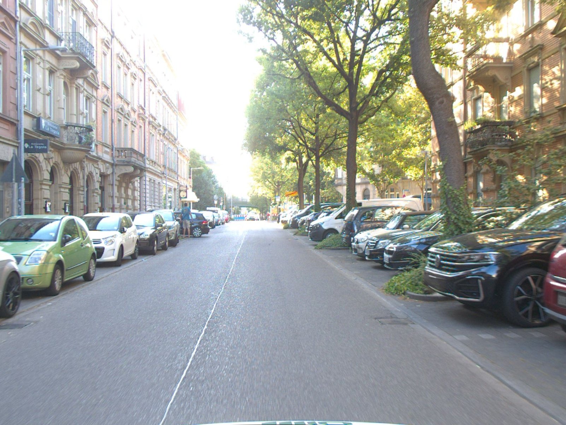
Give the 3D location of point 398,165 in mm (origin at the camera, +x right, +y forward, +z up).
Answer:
(8900, 44140, 3435)

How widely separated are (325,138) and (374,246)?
21510mm

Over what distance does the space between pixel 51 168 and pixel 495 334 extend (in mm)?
23022

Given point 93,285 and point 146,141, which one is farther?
point 146,141

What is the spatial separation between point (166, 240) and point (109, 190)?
13894 mm

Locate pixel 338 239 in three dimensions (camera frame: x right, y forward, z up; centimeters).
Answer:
(221, 2266, -103)

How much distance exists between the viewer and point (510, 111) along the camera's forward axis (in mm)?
24369

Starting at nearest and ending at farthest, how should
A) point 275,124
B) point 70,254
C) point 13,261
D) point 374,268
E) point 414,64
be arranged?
point 13,261 < point 414,64 < point 70,254 < point 374,268 < point 275,124

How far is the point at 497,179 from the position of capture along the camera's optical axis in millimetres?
25851

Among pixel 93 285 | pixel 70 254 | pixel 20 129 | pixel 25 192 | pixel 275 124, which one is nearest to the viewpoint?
pixel 70 254

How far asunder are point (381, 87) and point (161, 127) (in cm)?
3834

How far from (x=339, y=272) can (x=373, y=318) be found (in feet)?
19.7

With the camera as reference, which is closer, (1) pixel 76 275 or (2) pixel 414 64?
(2) pixel 414 64

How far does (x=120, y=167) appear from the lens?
36.2m

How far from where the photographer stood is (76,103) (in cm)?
2930

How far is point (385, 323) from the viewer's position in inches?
316

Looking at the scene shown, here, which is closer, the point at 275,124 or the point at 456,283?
the point at 456,283

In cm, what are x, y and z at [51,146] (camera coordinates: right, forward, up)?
(-1025, 2517, 277)

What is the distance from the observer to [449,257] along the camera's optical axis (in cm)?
815

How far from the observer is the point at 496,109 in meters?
25.9

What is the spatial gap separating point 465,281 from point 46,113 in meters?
21.9

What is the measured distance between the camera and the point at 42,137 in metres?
23.7

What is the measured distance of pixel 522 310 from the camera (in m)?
7.38
